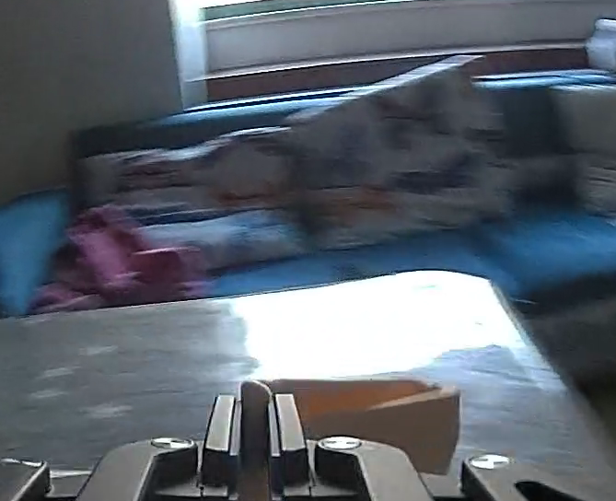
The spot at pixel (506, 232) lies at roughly 1.81 m from the camera.
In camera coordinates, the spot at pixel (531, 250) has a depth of 1.67 m.
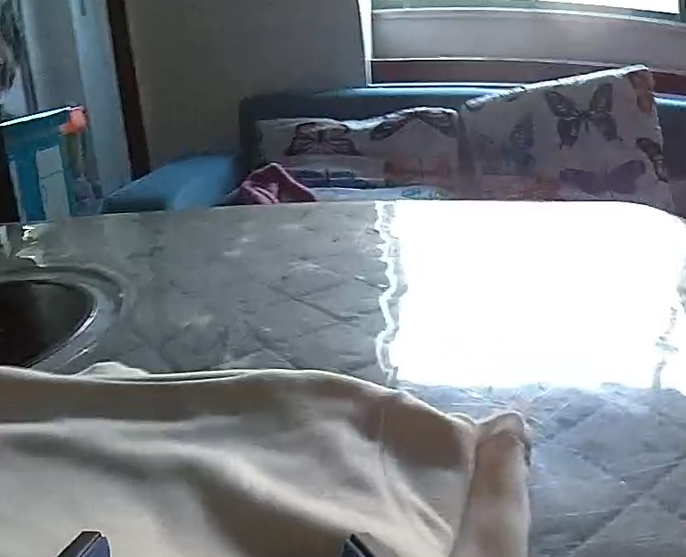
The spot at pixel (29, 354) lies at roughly 0.38 m from the camera.
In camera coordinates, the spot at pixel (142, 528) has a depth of 0.19 m.
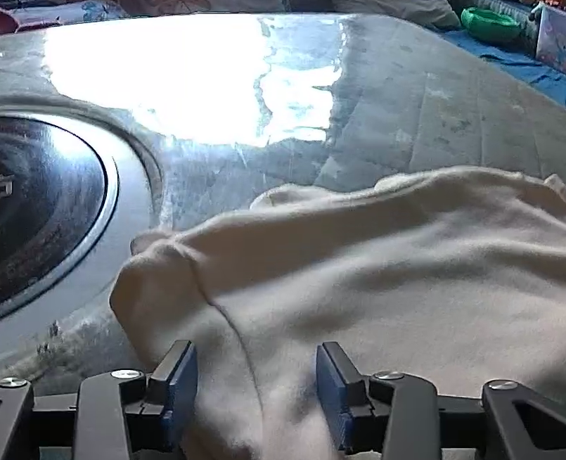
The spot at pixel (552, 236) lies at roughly 0.27 m from the camera.
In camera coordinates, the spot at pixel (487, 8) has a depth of 2.11 m.
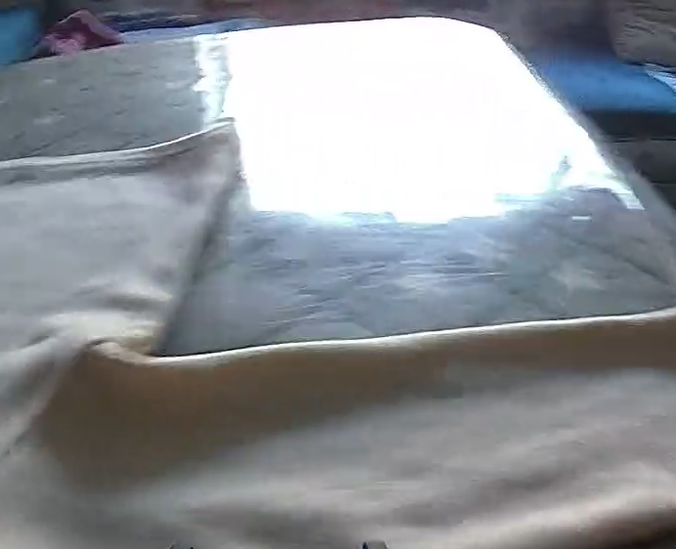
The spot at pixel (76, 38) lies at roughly 1.56 m from the camera.
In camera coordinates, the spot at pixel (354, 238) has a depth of 0.31 m.
